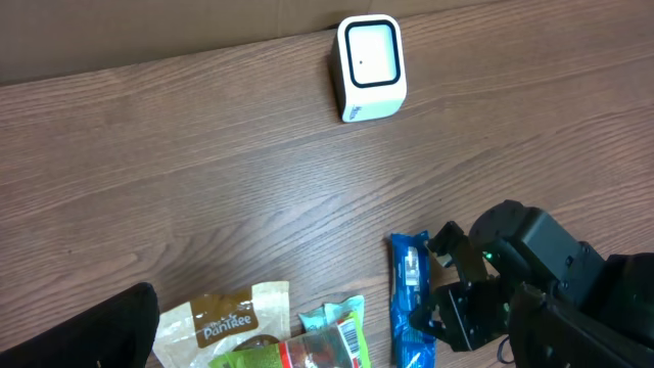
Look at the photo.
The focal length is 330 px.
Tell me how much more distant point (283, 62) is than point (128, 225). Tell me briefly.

Point (283, 62) is farther from the camera than point (128, 225) by 3.4 in.

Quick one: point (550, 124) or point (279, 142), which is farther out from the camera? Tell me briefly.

Of point (279, 142) and point (550, 124), the more remote from the camera is point (550, 124).

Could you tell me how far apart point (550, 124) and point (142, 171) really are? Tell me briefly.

The straight-line distance between point (550, 124) and point (142, 171) is 25.5 in.

